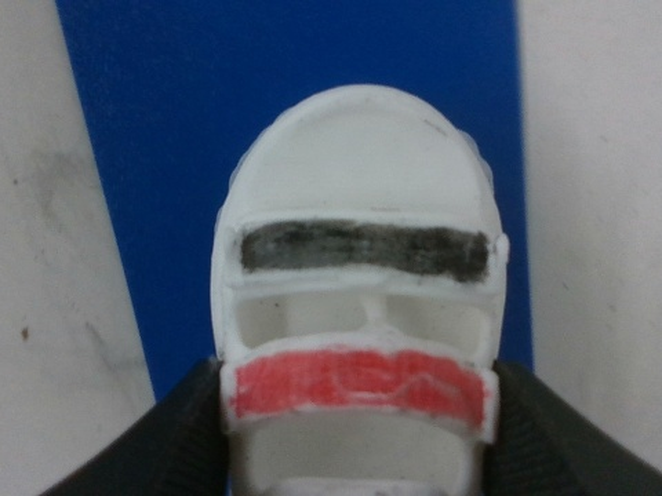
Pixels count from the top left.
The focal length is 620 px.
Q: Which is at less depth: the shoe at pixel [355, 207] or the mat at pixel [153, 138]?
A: The shoe.
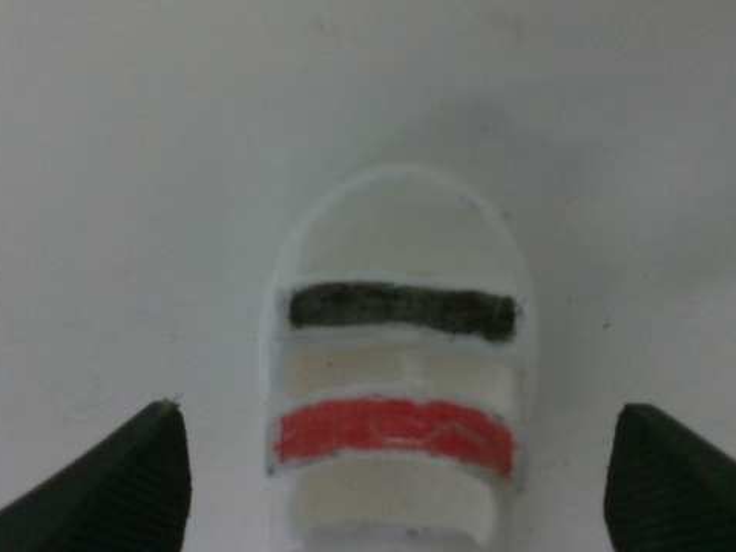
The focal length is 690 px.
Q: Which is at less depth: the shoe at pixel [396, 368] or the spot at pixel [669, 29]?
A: The shoe at pixel [396, 368].
